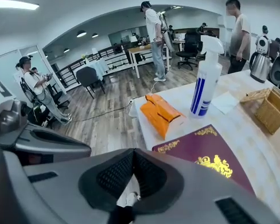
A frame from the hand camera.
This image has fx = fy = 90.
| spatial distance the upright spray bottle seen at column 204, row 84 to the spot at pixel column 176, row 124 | 14.8 cm |
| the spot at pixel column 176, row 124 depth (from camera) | 27.6 cm |
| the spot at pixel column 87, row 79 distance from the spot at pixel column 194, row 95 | 197.9 cm |
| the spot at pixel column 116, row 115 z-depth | 145.9 cm |
